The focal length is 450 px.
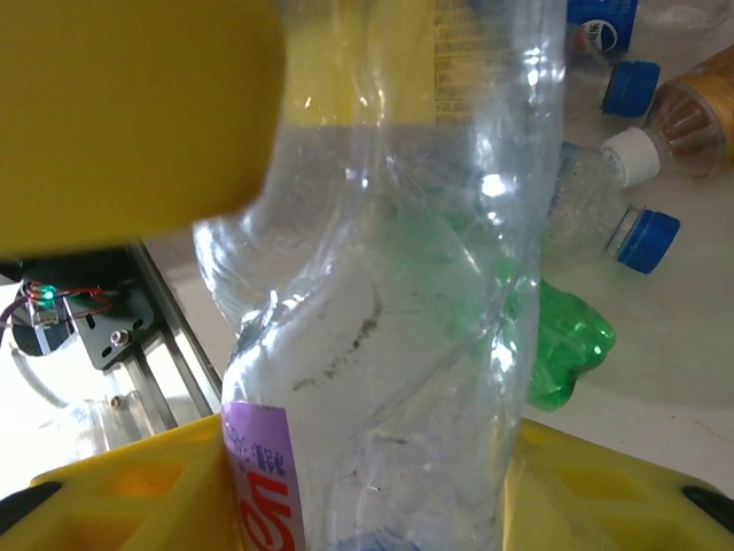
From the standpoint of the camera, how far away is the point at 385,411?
2.52 inches

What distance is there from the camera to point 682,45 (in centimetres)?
26.9

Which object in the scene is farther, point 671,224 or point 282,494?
point 671,224

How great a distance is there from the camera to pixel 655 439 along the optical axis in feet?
0.78

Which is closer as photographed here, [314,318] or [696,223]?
[314,318]

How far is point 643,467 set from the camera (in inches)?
2.75

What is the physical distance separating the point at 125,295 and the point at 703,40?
0.44 metres

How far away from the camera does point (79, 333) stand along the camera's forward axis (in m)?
0.38

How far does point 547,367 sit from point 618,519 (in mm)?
170

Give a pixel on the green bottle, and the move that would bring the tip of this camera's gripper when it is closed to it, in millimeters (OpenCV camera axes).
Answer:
[568, 338], offset (98, -3, 124)

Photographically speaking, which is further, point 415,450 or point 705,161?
point 705,161

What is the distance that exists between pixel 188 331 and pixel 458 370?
0.33m

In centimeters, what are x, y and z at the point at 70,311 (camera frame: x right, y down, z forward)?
(-24.7, 3.0, 37.5)

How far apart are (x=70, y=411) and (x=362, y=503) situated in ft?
1.29

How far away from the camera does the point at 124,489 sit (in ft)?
0.23

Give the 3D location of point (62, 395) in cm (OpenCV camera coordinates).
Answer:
(-25.4, 10.1, 37.5)

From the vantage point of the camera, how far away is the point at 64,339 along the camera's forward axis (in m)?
0.39

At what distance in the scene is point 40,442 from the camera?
370 millimetres
